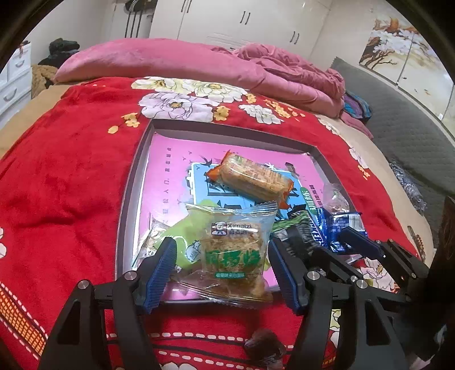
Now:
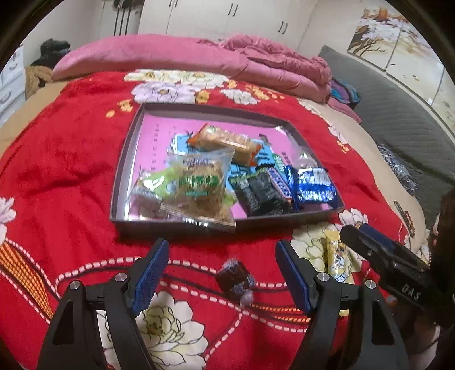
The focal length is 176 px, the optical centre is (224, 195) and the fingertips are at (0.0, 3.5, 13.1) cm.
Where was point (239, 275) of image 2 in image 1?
[270, 345]
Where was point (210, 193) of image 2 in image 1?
[247, 274]
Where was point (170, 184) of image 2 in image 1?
[191, 248]
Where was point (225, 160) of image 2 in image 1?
[266, 225]
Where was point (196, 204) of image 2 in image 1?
[227, 282]
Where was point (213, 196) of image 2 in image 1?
[250, 276]
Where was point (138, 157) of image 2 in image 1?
[146, 194]
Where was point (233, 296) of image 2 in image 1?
[262, 365]
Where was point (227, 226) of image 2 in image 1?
[262, 303]
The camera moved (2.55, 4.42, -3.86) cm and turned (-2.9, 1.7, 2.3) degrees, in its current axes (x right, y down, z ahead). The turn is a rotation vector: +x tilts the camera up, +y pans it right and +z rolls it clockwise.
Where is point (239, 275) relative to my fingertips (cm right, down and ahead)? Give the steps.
In image 1: (270, 345)
Lens distortion: too large to triangulate
Estimated depth ~ 13.9 cm
Right of the camera ~ 1.3 cm
Down from the camera ~ 6.8 cm
Offset = (right, down, depth) - fingertips = (1.3, 6.8, 13.9) - (0.0, 3.5, 13.1) = (1.3, 3.3, 0.8) cm
Between the fingers? no
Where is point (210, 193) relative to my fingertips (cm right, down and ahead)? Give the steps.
In image 1: (247, 274)
Lens distortion: small
Corrected for the turn = (247, 274) rotated by (2.9, -1.7, -2.3) degrees = (244, 262)
Parallax in y = 262 - 193 = 69 px
Pixels from centre = 262 - 195 = 67 px
Depth = (focal length * move down - pixels from centre * move ahead) / parallax = (176 * 4.42 - 67 * (-3.86)) / 69 = (777.92 - (-258.62)) / 69 = 1036.54 / 69 = 15.0 cm
Right of the camera = (x - centre x) * depth / focal length = (210 - 224) * 15.0 / 176 = -1.2 cm
Down from the camera = (y - centre y) * depth / focal length = (193 - 195) * 15.0 / 176 = -0.2 cm
Offset = (right, down, depth) - fingertips = (-1.2, -0.2, 15.0) - (0.0, 3.5, 13.1) = (-1.2, -3.7, 1.9) cm
Between the fingers? no
